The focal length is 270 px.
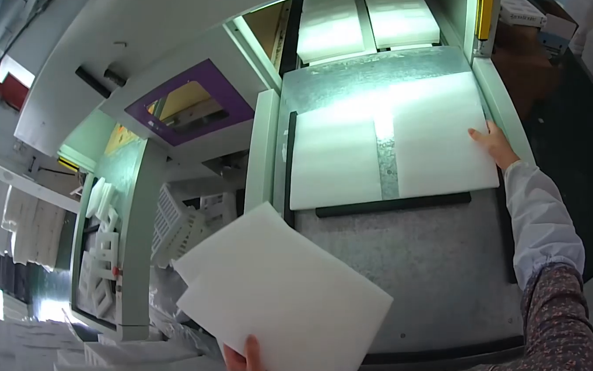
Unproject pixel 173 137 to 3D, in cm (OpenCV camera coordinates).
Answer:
(-57.7, -23.0, 115.5)

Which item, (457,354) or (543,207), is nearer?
(543,207)

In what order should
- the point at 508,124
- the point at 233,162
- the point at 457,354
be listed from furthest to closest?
the point at 233,162, the point at 508,124, the point at 457,354

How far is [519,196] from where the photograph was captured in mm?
320

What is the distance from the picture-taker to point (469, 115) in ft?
1.669

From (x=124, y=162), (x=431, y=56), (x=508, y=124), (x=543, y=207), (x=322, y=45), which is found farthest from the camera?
(x=124, y=162)

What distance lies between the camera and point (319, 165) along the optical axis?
2.333 feet

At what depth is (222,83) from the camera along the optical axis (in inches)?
33.48

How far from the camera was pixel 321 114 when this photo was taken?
0.787m

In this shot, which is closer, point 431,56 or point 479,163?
point 479,163

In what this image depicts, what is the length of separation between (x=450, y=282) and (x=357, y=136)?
443mm

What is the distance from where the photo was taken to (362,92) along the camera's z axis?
2.524 ft

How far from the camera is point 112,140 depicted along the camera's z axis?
148.2 centimetres

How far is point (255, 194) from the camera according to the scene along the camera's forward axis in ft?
2.496

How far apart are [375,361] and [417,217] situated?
359mm

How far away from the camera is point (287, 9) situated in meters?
1.158

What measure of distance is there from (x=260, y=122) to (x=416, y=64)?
1.761 feet

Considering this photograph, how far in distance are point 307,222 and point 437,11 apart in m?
1.171

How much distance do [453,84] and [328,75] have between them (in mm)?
433

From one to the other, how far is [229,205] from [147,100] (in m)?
1.028

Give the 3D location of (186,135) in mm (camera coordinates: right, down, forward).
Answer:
(-513, -238, 1167)

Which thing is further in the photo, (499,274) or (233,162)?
(233,162)

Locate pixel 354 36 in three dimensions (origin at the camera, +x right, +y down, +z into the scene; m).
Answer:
(0.196, -0.573, 0.902)
